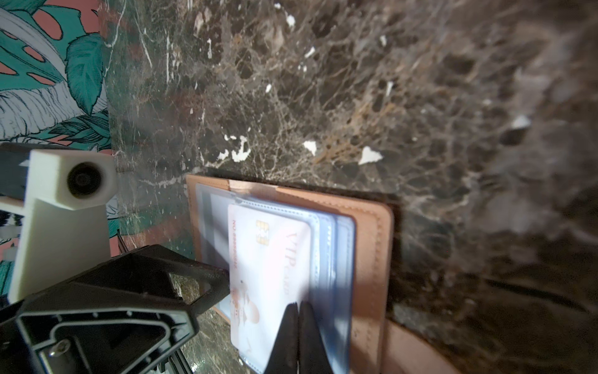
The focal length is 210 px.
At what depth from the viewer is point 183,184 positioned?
207mm

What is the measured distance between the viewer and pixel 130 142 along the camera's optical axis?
0.353m

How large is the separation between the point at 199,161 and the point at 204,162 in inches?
0.45

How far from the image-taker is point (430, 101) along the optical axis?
6.3cm

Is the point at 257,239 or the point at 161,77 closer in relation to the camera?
the point at 257,239

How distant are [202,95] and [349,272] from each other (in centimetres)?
15.8

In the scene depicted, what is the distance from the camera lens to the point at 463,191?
0.060m

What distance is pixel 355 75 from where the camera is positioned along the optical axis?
7.8 centimetres

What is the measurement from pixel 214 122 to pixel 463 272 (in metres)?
0.159

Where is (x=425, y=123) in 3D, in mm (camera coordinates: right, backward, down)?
(40, -65, -20)

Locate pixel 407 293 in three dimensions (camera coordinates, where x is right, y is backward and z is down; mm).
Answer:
(38, -73, 32)

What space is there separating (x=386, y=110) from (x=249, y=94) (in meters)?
0.082

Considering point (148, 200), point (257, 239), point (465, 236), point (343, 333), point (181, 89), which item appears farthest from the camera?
point (148, 200)

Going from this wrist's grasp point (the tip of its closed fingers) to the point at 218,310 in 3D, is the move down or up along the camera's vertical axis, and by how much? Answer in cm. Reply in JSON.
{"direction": "down", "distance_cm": 3.9}

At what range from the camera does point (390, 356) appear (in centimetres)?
7.7

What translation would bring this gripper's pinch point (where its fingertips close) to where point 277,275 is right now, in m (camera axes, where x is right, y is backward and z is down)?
(-0.008, -0.009, -0.013)

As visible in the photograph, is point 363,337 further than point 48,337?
No

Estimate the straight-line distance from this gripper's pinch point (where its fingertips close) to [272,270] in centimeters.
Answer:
2.1

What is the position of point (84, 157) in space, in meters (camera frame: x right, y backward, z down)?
(-0.132, -0.130, -0.021)

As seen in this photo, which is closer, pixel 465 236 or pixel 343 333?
pixel 465 236

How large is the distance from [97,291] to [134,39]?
1.007ft

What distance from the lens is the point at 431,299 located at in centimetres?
6.8

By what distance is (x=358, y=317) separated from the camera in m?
0.080

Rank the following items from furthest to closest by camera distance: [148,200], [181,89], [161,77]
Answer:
1. [148,200]
2. [161,77]
3. [181,89]

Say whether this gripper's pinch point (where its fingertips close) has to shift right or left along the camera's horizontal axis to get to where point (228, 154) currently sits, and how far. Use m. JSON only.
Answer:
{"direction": "left", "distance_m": 0.045}

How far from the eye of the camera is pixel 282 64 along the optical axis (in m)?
0.103

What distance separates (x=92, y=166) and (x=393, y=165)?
17.7cm
